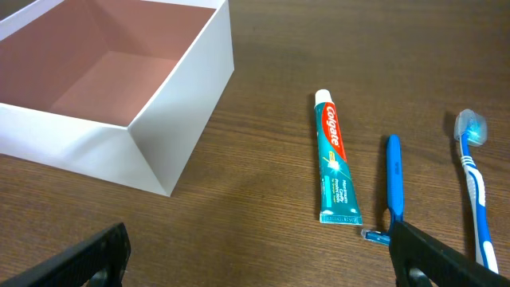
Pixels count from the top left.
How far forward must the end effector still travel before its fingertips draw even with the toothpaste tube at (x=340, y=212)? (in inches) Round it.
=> The remaining forward travel before the fingers are even with the toothpaste tube at (x=340, y=212) is 4 in.
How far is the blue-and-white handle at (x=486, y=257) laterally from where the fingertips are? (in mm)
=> To line the gripper up with the blue-and-white handle at (x=486, y=257), it needs to move 167 mm to the right.
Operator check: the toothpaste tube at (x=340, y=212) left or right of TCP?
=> Measured against the claw, the toothpaste tube at (x=340, y=212) lies right.
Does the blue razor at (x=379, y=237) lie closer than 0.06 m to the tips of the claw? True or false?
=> false
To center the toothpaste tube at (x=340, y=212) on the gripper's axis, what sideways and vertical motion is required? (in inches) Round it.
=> The in-plane displacement from the gripper axis to the toothpaste tube at (x=340, y=212) amounts to 3 in to the right and 3 in down.
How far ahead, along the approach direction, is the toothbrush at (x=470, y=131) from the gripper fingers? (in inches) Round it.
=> To be level with the toothbrush at (x=470, y=131), the gripper must still advance 6 in.
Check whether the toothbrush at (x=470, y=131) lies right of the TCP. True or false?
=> true
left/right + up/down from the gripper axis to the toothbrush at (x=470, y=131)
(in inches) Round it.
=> The sideways and vertical offset from the gripper's axis to the toothbrush at (x=470, y=131) is 8 in to the right and 1 in down.
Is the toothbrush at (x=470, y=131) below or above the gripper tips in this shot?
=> The toothbrush at (x=470, y=131) appears above the gripper tips in the shot.
